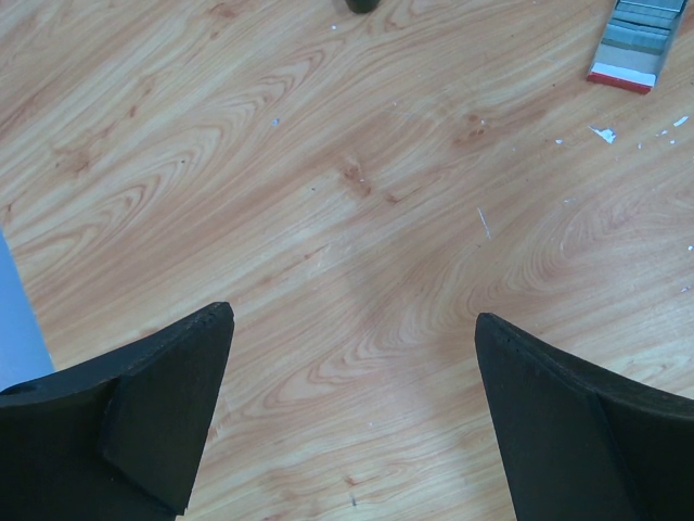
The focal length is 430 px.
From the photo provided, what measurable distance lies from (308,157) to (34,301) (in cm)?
29.3

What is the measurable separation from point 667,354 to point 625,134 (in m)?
0.141

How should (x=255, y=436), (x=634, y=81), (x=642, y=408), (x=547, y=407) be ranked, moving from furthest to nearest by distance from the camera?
(x=255, y=436), (x=634, y=81), (x=547, y=407), (x=642, y=408)

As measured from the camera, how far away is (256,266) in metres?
0.330

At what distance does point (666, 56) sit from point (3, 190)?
54.7 cm

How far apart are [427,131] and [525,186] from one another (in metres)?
0.077

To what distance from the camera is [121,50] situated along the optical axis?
0.367 meters

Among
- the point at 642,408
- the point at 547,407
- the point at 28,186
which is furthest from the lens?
the point at 28,186

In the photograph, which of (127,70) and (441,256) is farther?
(127,70)

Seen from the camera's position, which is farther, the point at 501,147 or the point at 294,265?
the point at 294,265

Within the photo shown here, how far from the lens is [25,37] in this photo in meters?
0.395

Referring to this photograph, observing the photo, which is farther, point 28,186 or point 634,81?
point 28,186

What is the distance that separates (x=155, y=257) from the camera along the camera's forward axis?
1.161ft

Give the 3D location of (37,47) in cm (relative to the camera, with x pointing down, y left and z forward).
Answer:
(-20.3, 29.5, 39.1)

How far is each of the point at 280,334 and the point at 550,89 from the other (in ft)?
0.842

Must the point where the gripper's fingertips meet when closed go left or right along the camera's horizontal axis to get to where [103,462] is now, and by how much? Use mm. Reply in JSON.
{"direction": "left", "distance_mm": 44}

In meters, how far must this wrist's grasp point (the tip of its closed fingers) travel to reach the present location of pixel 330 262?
0.168

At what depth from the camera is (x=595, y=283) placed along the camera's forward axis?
0.270m

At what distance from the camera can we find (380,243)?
306 mm

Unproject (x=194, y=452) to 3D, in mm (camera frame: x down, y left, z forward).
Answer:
(53, 45, 118)

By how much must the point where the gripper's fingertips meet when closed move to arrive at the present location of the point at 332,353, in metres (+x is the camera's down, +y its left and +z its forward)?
(0.047, 0.015, 0.164)

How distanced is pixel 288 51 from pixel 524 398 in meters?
0.312

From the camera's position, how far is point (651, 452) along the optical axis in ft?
0.197

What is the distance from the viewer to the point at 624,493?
0.217 ft

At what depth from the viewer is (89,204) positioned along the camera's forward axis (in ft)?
1.222

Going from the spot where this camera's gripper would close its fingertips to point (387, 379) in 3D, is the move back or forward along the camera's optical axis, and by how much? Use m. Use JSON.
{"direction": "forward", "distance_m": 0.154}

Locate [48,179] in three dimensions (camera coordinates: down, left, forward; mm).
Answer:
(-78, 281, 385)
